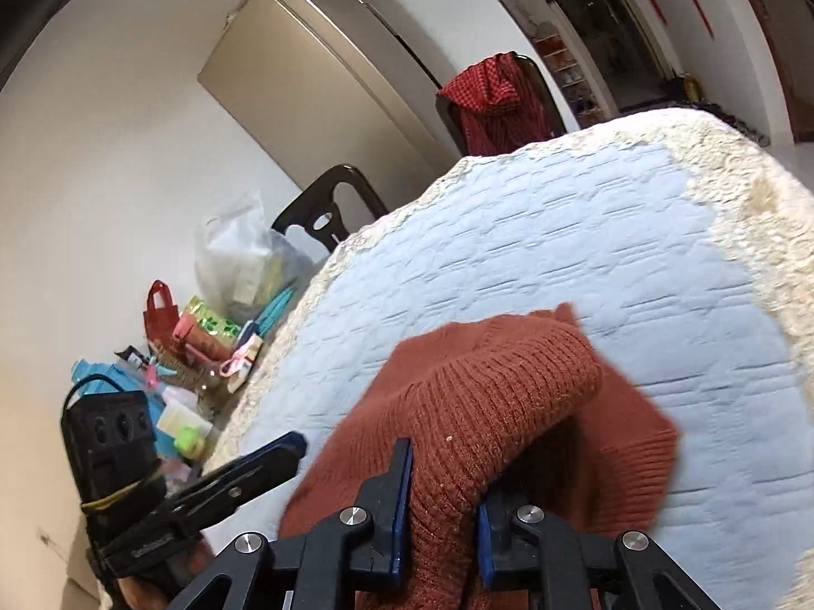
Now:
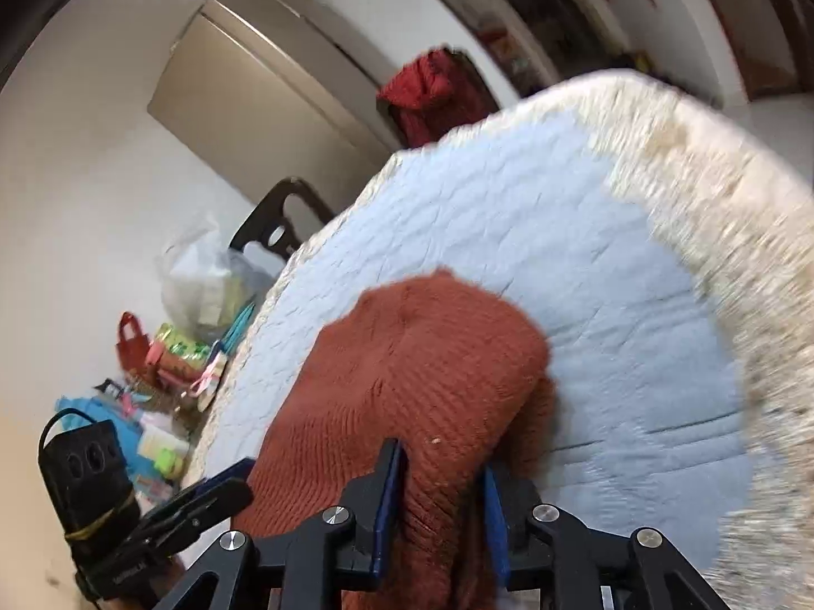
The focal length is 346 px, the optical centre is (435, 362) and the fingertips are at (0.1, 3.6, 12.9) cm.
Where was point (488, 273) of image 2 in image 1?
[595, 306]
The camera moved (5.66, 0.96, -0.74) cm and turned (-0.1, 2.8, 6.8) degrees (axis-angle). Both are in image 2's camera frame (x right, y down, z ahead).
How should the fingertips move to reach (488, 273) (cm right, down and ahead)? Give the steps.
Match in image 1: (595, 306)
Lens distortion: too large to triangulate
Depth by eye ~ 22.1 cm
Right of the camera ~ 3.5 cm
Down from the camera ~ -5.9 cm
Offset = (right, down, depth) - fingertips = (3.5, -5.9, 22.1) - (0.1, 3.6, 12.9) = (3.4, -9.5, 9.2) cm
Would the fingertips close on that exact spot? no
